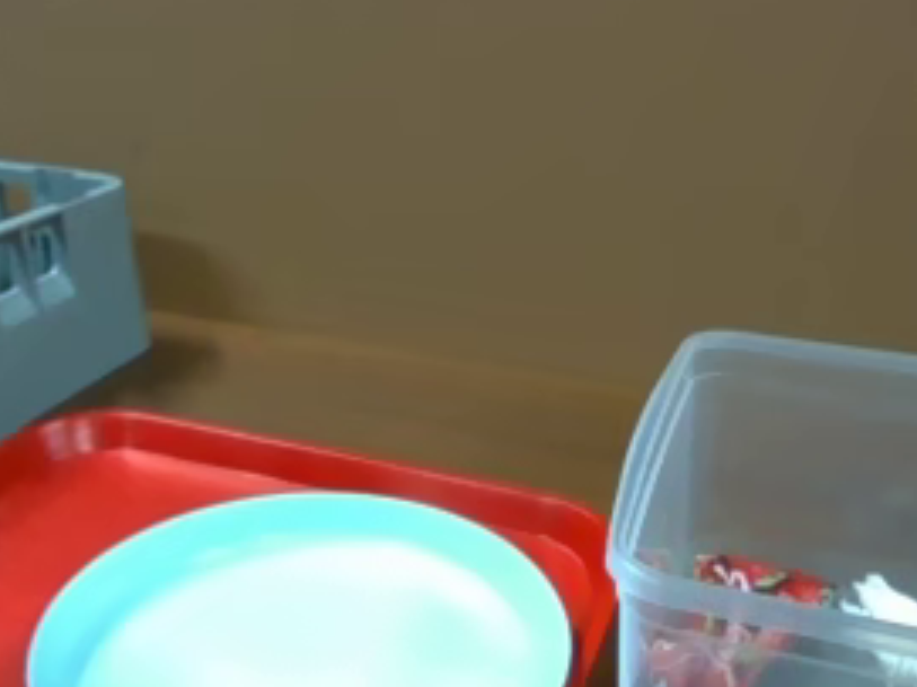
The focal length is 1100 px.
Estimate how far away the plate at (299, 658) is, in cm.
37.0
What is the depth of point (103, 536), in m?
0.467
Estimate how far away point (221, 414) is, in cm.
58.4
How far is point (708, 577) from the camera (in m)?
0.428
